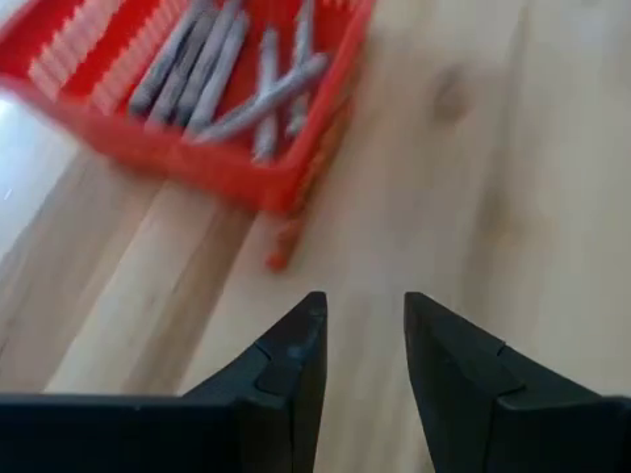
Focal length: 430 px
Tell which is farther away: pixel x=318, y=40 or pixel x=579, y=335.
Pixel x=318, y=40
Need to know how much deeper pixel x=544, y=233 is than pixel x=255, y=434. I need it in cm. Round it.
14 cm
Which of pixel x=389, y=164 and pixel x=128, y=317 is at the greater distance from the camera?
Pixel x=389, y=164
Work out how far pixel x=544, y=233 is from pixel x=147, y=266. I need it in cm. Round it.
17 cm
